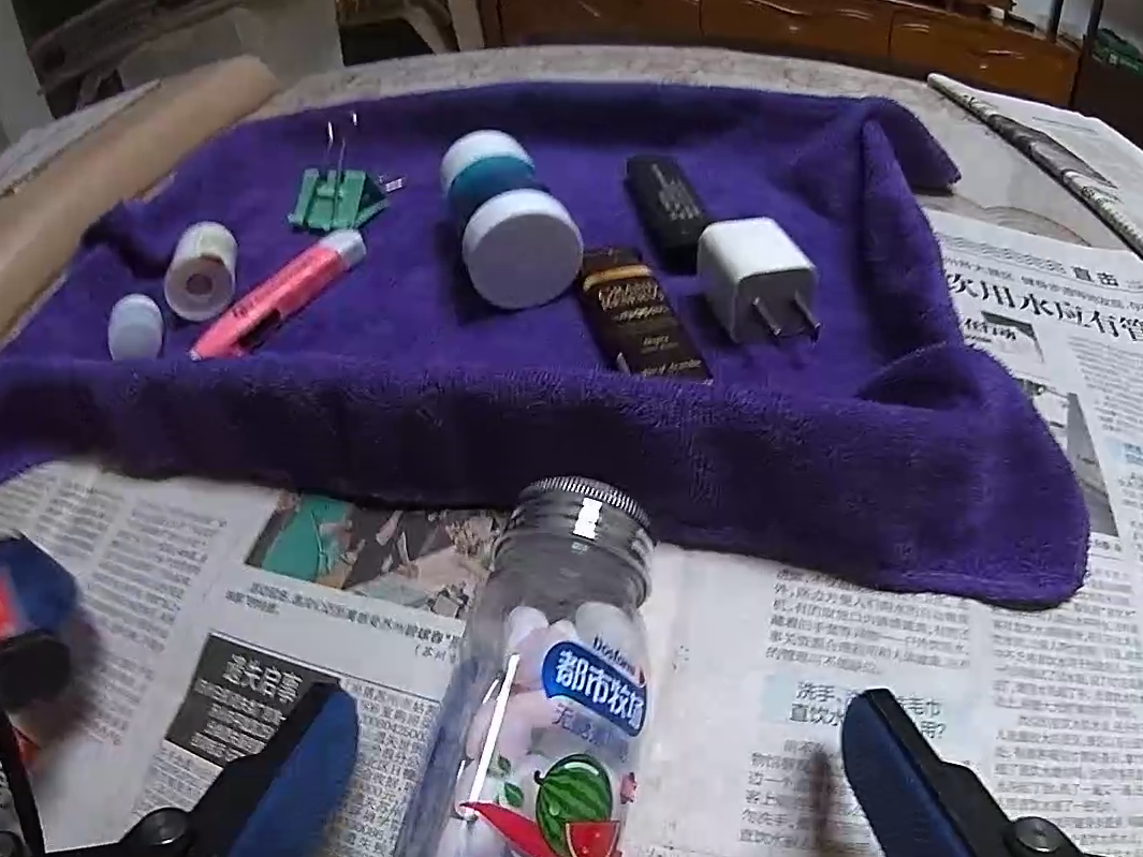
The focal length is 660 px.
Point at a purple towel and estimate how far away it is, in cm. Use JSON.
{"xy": [881, 453], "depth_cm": 12.7}
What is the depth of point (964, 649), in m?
0.134
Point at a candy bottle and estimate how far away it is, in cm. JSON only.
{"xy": [517, 815], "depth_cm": 8.6}
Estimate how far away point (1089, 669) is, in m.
0.127
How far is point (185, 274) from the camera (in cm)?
20.7
